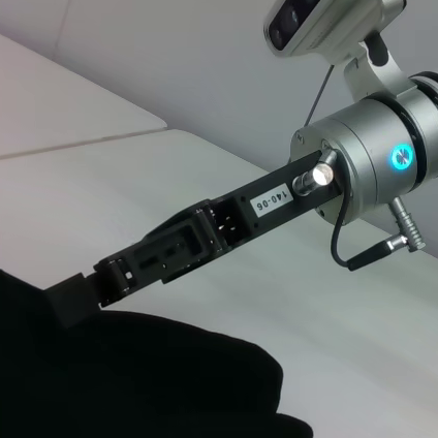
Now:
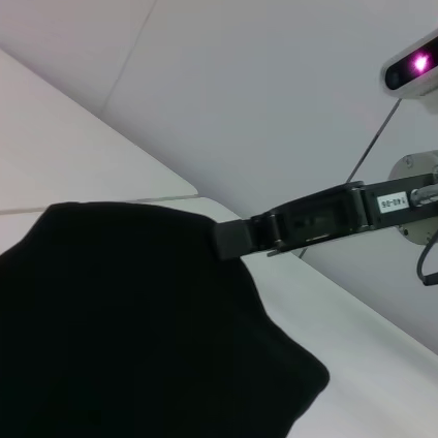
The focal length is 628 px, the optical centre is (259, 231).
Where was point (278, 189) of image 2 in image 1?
[250, 111]
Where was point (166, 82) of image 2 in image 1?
[115, 11]
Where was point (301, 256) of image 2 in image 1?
hidden
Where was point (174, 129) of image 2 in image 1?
[131, 62]
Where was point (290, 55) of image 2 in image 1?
out of view
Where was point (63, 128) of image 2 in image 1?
[12, 75]
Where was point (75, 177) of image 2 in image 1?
[30, 123]
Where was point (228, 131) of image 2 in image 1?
[189, 56]
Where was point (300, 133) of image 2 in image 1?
[264, 47]
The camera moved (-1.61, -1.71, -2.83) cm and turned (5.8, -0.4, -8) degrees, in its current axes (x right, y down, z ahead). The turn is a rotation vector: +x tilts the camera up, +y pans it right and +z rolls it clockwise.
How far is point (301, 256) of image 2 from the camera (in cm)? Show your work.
Match in image 1: hidden, so can't triangulate
Depth by eye ≈ 88.7 cm
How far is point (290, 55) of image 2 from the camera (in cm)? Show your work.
Match in image 1: out of view, so can't triangulate
Depth by eye ≈ 86.1 cm
